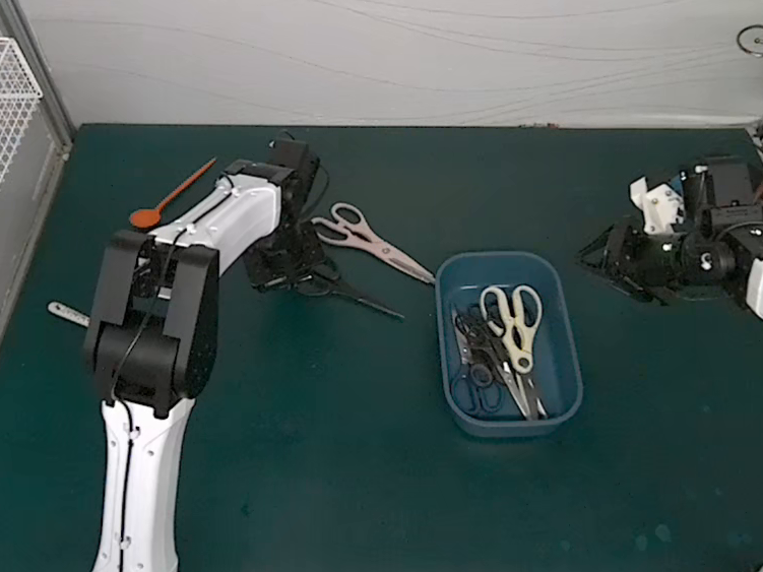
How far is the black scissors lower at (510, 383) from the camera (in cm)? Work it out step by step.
Physical size ≈ 10.1 cm
Edge pixels: (489, 346), (531, 420)
Size in pixels = √((531 - 489)² + (420 - 346)²) = 85 px
Focal length ≈ 740 px
Depth = focal length · physical size / size in pixels = 740 · 10.1 / 85 = 87.9 cm
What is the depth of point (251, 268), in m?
0.952
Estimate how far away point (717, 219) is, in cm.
70.6
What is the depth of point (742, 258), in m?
0.643
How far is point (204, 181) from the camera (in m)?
1.173
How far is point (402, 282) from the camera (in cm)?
105.4
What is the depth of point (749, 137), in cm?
123.8
